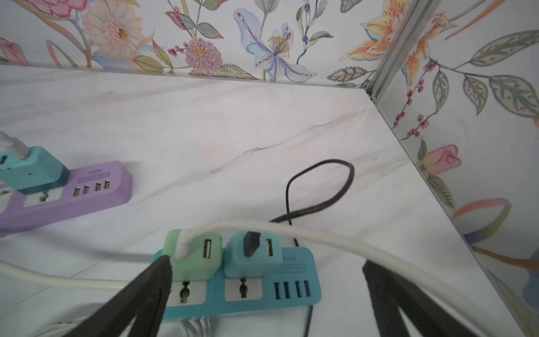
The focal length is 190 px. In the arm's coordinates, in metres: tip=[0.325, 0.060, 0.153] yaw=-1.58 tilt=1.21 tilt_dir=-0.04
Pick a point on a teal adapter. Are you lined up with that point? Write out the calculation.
Teal adapter: pixel (253, 260)
Where the gripper would land if lowered straight down: (256, 301)
Error right in the picture ≈ -0.004 m
Error up in the picture ≈ 0.019 m
Picture right, in the arm's axes = (cos(yaw), sin(yaw)) = (cos(-1.58), sin(-1.58)) = (-0.009, -1.000)
Picture up, in the arm's axes = (-sin(yaw), cos(yaw)) = (1.000, -0.009)
Move = error right * picture right + error up * picture up = -0.004 * (-0.009, -1.000) + 0.019 * (1.000, -0.009) = (0.019, 0.004) m
New position = tip + move = (0.325, 0.060) + (0.019, 0.004) = (0.344, 0.064) m
Distance to move = sqrt(0.019^2 + 0.004^2) = 0.019 m
Lined up (within 0.02 m)? 0.019 < 0.02, so yes
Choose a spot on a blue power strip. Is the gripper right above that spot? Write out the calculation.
Blue power strip: pixel (291, 291)
Where the gripper would land if lowered straight down: (256, 301)
Error right in the picture ≈ 0.032 m
Error up in the picture ≈ 0.008 m
Picture right, in the arm's axes = (cos(yaw), sin(yaw)) = (cos(-1.58), sin(-1.58)) = (-0.009, -1.000)
Picture up, in the arm's axes = (-sin(yaw), cos(yaw)) = (1.000, -0.009)
Move = error right * picture right + error up * picture up = 0.032 * (-0.009, -1.000) + 0.008 * (1.000, -0.009) = (0.008, -0.032) m
New position = tip + move = (0.325, 0.060) + (0.008, -0.032) = (0.333, 0.028) m
Distance to move = sqrt(0.008^2 + (-0.032)^2) = 0.033 m
Lined up (within 0.02 m)? 0.033 >= 0.02, so no
